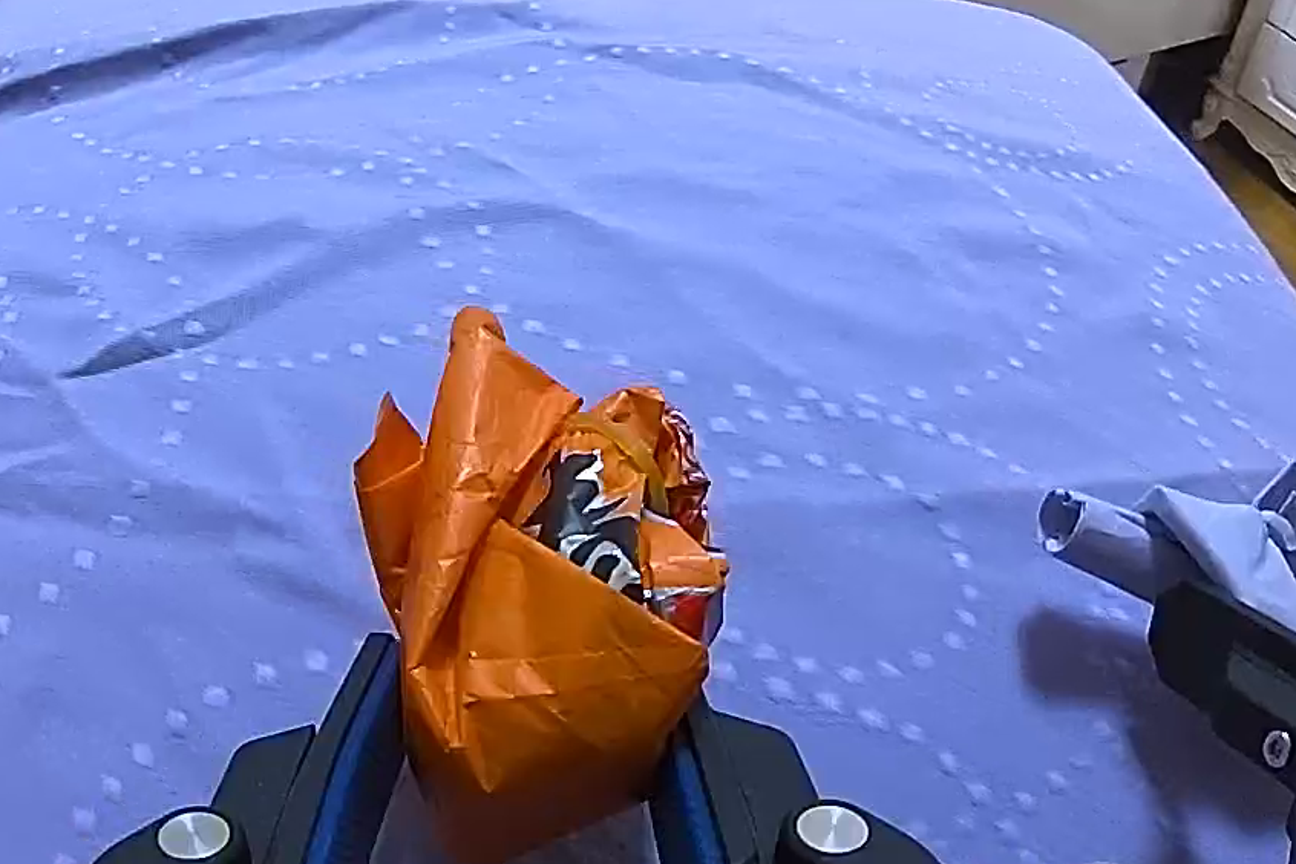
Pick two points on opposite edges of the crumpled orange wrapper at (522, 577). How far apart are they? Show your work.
Actual size: about 3.5 cm
Edges: (387, 606), (710, 539)
Size in pixels = sqrt((710 - 387)^2 + (606 - 539)^2) = 330 px
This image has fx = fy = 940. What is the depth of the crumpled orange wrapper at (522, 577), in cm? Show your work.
Depth = focal length * actual size / size in pixels = 940 * 3.5 / 330 = 10.0 cm
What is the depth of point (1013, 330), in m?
0.20
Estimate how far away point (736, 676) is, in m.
0.14
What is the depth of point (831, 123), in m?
0.25
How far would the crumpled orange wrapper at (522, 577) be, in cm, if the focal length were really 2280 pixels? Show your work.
Depth = focal length * actual size / size in pixels = 2280 * 3.5 / 330 = 24.2 cm
